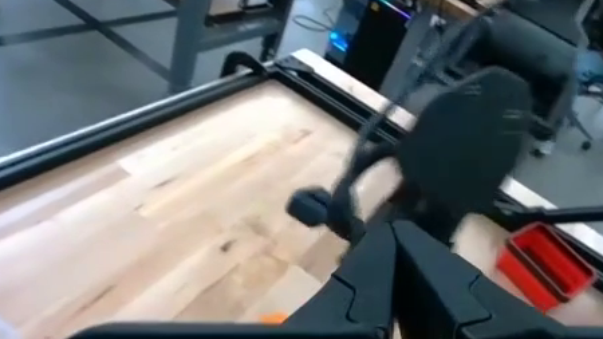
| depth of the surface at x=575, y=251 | 27.0 in. |
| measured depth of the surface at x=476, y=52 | 11.2 in. |
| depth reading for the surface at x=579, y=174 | 106.0 in. |
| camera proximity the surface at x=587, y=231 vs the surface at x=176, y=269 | The surface at x=176, y=269. |
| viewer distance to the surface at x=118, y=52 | 92.8 in. |
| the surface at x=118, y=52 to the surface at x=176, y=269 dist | 85.0 in. |
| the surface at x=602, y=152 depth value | 121.9 in. |
